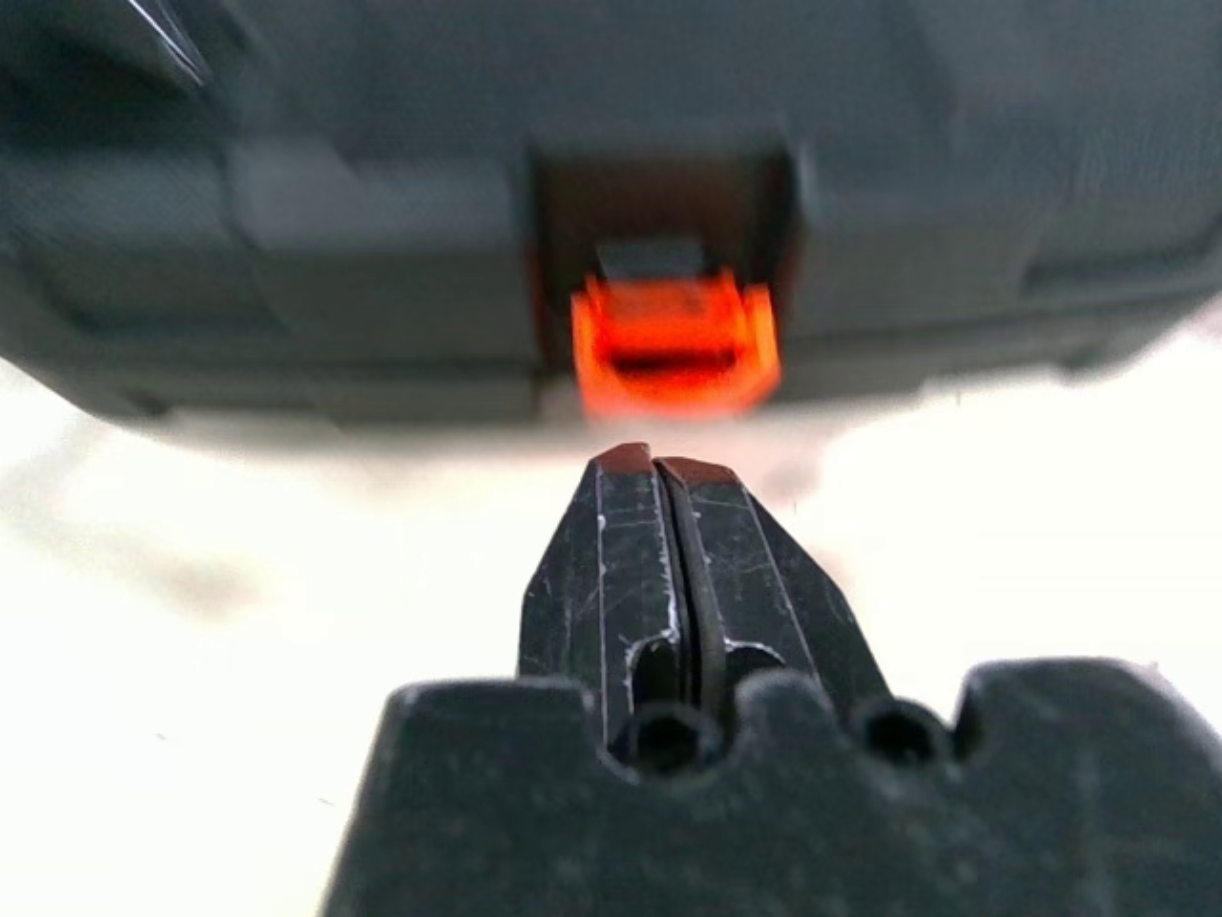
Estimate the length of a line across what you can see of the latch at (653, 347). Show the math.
Physical size ≈ 3.1 cm
Edges: (572, 352), (776, 341)
Size in the image = √((776 − 572)² + (352 − 341)²) = 204 px
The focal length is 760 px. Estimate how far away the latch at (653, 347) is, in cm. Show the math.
Distance from the camera = focal length × physical size ÷ size in the image = 760 × 3.1 ÷ 204 = 11.5 cm
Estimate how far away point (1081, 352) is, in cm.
14.8
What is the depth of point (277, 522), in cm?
14.8
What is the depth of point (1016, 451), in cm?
15.9
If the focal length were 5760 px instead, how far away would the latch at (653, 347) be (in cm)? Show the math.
Distance from the camera = focal length × physical size ÷ size in the image = 5760 × 3.1 ÷ 204 = 87.5 cm
